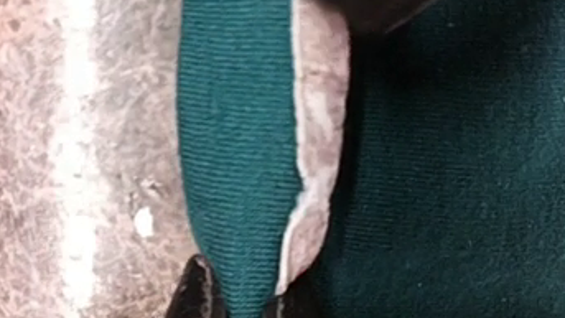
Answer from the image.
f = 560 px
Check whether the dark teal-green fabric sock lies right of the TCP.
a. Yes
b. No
a
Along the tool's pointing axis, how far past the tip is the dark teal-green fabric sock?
1.5 centimetres
